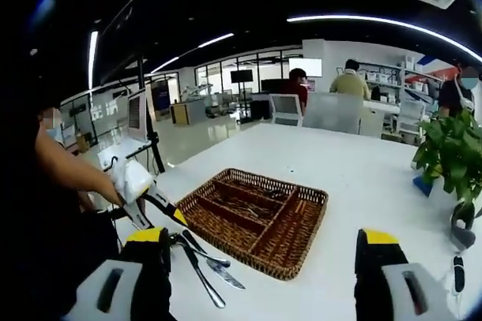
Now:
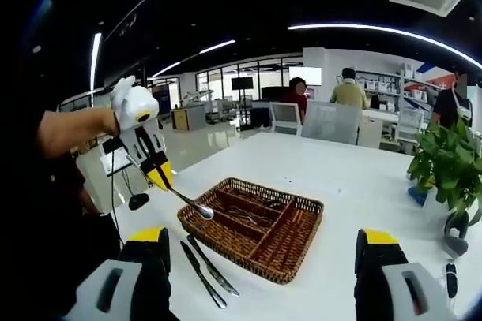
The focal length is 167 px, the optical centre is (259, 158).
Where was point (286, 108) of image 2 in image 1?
[286, 99]
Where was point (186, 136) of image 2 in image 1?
[186, 131]
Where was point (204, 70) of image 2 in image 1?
[203, 64]
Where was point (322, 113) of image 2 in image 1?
[323, 104]
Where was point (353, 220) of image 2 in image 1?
[359, 210]
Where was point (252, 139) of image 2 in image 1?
[252, 130]
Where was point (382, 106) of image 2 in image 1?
[382, 97]
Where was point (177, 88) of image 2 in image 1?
[176, 83]
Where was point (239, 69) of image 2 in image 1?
[238, 63]
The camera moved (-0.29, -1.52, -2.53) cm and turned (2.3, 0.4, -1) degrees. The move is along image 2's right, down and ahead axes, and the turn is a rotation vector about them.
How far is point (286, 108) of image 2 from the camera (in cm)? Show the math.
Match in image 1: (286, 99)
Lens distortion: small
Without the rotation = (286, 99) rotated by (-2.3, -0.4, 1) degrees = (285, 107)
Disparity in x = 285 - 286 = -1 px, too small to triangulate
Estimated depth ~ 222.0 cm
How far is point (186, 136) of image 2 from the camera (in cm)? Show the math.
Match in image 1: (186, 131)
Lens distortion: too large to triangulate
Estimated depth ~ 456.4 cm
